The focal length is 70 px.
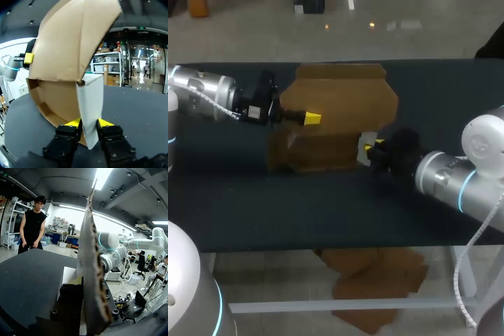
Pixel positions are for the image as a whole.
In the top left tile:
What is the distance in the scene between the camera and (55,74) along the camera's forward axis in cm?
8.1

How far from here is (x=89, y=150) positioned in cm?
10.0

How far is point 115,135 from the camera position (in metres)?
0.059

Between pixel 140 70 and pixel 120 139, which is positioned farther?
pixel 140 70

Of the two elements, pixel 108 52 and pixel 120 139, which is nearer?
pixel 120 139

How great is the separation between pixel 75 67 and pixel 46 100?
0.194m

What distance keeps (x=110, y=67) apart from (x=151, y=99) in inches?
95.31

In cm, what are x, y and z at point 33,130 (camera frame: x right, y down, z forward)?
(-16.0, 13.5, 15.2)

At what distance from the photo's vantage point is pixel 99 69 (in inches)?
108.94

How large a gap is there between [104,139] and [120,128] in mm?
23

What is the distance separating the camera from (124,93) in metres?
0.370

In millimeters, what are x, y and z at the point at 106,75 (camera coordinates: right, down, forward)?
(772, -302, 2433)

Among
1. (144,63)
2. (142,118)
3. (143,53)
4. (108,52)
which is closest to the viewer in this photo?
(142,118)

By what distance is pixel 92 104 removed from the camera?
0.267 feet

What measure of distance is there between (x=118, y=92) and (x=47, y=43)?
41.1 cm

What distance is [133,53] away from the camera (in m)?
3.803

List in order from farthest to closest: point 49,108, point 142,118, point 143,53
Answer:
point 143,53 → point 49,108 → point 142,118

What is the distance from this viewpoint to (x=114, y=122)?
0.563 ft

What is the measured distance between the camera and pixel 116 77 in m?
2.451

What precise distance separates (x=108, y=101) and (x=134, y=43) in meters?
4.652

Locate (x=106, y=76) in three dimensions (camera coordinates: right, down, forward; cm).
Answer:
(77.2, -25.4, 243.5)

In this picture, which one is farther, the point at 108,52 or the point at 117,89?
the point at 108,52

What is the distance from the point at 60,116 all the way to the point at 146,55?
5693mm
